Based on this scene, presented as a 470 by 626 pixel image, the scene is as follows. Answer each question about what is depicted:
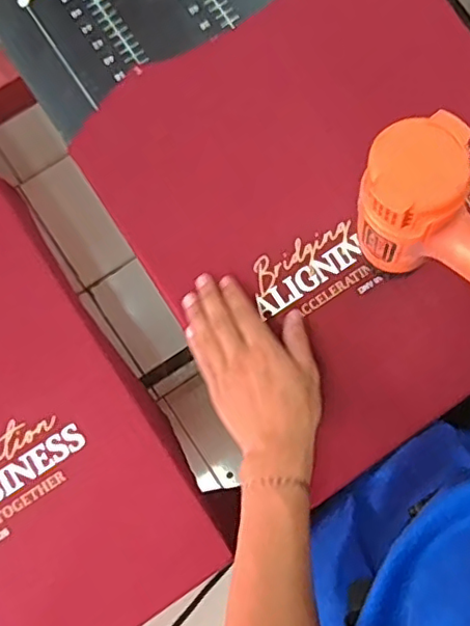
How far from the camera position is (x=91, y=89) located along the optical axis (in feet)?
2.006

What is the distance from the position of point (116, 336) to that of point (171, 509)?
3.101ft

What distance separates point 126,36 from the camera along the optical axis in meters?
0.617

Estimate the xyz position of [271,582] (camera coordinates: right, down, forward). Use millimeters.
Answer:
(25, 181, 414)

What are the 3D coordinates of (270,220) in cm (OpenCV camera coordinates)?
(3.5, -8.9, 58.5)

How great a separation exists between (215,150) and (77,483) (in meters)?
0.333

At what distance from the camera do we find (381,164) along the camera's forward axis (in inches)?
13.46

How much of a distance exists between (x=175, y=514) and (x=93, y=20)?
48.7cm

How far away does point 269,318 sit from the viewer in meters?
0.570

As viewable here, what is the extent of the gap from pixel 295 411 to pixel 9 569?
0.286 metres

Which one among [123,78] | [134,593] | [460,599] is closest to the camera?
[460,599]

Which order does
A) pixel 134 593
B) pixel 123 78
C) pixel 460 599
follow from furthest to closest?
pixel 123 78 → pixel 134 593 → pixel 460 599

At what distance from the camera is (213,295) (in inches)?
21.50

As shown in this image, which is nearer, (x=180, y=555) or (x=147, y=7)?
(x=180, y=555)

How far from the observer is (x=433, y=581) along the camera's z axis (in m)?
0.366

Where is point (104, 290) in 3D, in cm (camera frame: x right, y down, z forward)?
(-30.2, -5.5, 145.9)

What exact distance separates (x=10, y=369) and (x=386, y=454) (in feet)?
1.170

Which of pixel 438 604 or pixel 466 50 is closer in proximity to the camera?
pixel 438 604

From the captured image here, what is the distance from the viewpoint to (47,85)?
615 mm

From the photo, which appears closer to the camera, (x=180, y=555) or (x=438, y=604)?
(x=438, y=604)

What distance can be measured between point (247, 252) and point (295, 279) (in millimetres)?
52

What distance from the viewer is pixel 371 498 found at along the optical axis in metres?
0.527

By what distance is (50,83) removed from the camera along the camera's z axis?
2.015 ft
